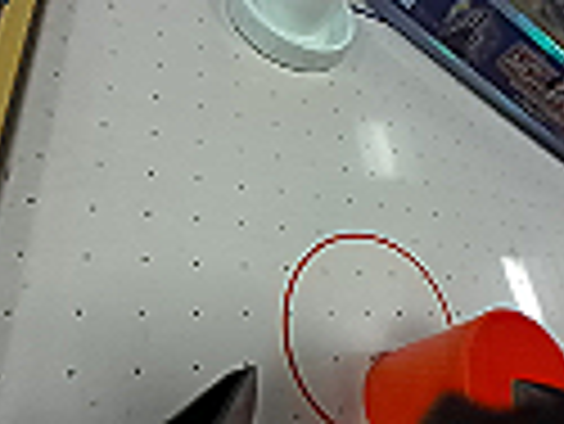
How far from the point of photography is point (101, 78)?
24.5 centimetres

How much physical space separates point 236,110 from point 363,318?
0.16 metres

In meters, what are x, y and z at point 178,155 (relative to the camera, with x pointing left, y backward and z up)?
(0.060, -0.243, 0.033)

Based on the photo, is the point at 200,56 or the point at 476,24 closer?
the point at 200,56

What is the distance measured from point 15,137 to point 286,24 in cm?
19.6

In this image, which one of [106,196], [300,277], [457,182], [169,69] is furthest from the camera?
[457,182]

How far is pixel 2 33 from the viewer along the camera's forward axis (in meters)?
0.21

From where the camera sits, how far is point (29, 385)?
17.3 cm

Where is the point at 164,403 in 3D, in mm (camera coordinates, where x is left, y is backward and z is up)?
(52, -188, -86)

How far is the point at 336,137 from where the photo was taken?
0.988 ft

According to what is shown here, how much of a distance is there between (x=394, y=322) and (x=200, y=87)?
195 mm

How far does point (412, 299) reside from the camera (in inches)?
10.44

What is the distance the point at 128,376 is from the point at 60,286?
0.05 metres

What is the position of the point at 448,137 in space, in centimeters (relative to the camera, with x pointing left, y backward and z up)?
(-15.0, -35.8, 6.7)

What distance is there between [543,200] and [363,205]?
21.8cm

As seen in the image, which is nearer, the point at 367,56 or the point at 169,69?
the point at 169,69

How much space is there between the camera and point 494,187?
355 millimetres

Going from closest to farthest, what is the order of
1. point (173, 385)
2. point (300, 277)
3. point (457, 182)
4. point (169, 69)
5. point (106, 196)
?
1. point (173, 385)
2. point (106, 196)
3. point (300, 277)
4. point (169, 69)
5. point (457, 182)

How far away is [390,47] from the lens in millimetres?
382

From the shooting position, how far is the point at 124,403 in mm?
183

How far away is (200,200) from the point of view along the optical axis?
0.24 metres

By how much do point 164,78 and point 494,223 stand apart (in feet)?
0.91

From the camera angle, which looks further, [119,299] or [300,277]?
[300,277]
